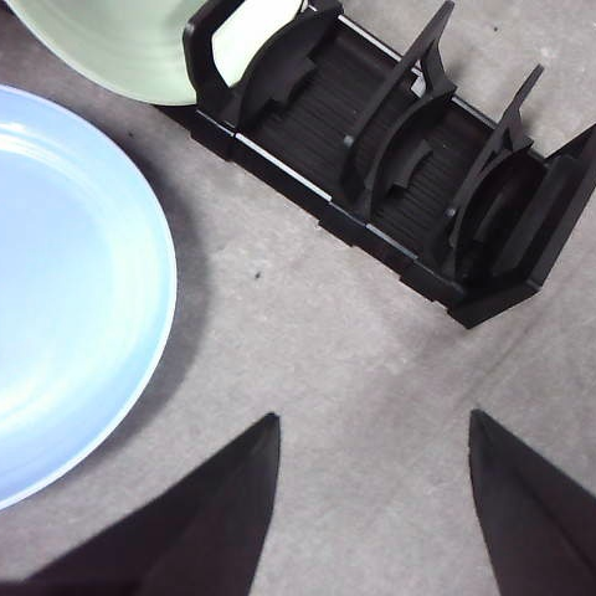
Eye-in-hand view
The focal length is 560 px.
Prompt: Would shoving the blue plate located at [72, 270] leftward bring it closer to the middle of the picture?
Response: no

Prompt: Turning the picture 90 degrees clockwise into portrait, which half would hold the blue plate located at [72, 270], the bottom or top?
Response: top

